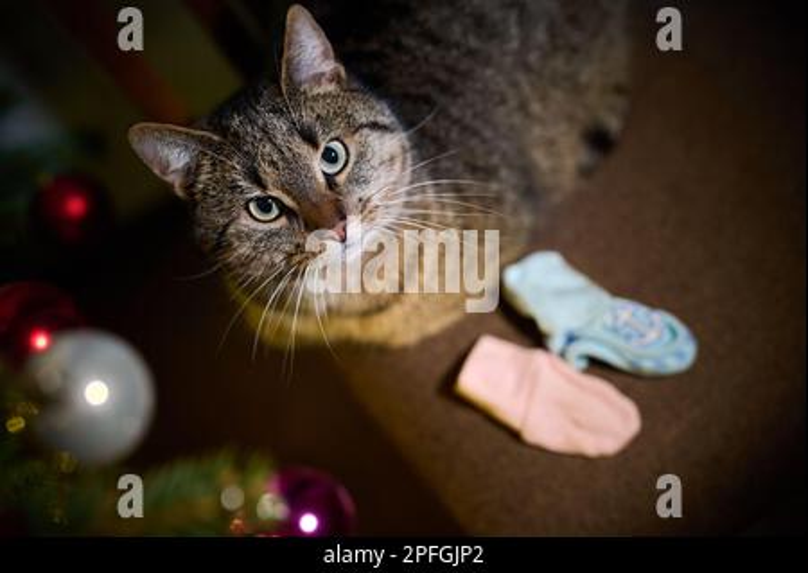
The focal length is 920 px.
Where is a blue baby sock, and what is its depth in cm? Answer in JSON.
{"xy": [597, 320], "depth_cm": 43.8}
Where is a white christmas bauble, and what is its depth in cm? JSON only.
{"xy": [92, 396], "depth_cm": 40.0}
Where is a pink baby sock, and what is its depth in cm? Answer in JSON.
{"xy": [548, 399], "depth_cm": 43.4}
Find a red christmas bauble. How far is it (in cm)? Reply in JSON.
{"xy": [72, 209], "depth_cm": 49.8}
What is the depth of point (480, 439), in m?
0.440
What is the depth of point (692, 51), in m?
0.487
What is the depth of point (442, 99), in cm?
43.3
